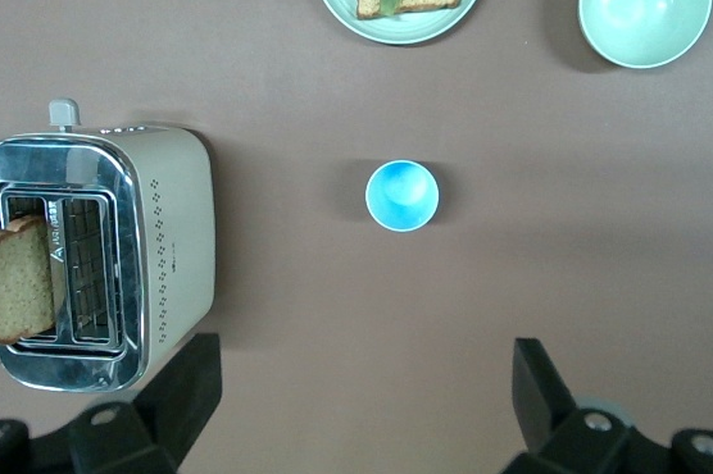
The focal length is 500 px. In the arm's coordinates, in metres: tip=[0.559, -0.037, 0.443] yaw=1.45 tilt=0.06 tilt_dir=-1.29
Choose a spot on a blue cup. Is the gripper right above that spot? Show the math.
Blue cup: at (402, 190)
Where the gripper would land: (410, 188)
Offset right in the picture ≈ -0.010 m
Offset up in the picture ≈ -0.002 m
Picture right, in the arm's axes = (cos(yaw), sin(yaw)) = (cos(1.45), sin(1.45)) = (0.121, 0.993)
Picture up, in the arm's axes = (-sin(yaw), cos(yaw)) = (-0.993, 0.121)
Move = offset right × picture right + offset up × picture up = -0.010 × (0.121, 0.993) + (-0.002) × (-0.993, 0.121) = (0.001, -0.010) m
Target = tip + move = (0.559, -0.037) + (0.001, -0.010) = (0.560, -0.047) m
Distance to move = √(0.001² + (-0.010)²) = 0.010 m
Lined up (within 0.02 m)? 0.010 < 0.02, so yes
